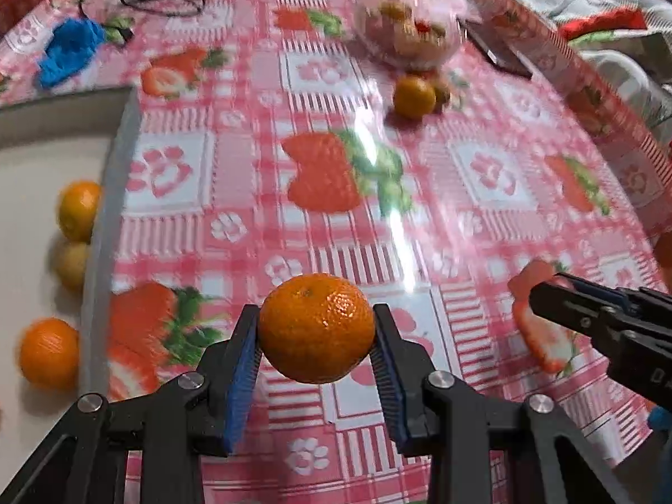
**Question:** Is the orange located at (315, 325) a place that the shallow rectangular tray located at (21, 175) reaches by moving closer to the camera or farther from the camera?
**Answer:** closer

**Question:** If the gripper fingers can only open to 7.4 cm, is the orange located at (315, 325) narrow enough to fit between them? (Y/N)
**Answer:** Y

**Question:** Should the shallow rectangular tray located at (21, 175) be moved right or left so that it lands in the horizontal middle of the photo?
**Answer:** right

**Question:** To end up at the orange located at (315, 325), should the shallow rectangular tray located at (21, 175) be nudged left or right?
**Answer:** right

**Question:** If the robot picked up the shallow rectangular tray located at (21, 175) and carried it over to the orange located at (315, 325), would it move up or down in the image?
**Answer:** down

